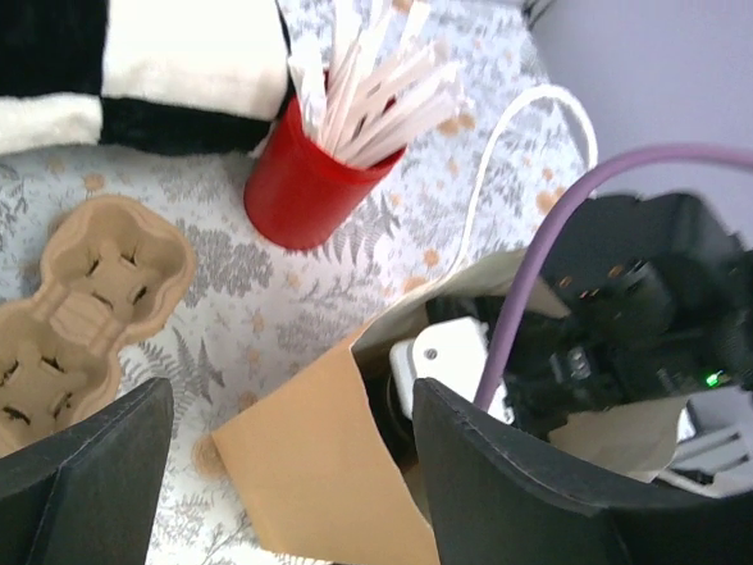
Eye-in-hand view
To grab the cardboard cup carrier located at column 27, row 377, do I steer left or right?
Left
left/right distance from the fingertips to the brown paper bag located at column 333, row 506
Round it.
2 centimetres to the right
What forward advance puts the fingertips level with the cardboard cup carrier located at column 27, row 377? Round it.
Around 15 centimetres
Report the distance the brown paper bag lies ahead of the fingertips along the gripper's heading. Round it.
Around 4 centimetres
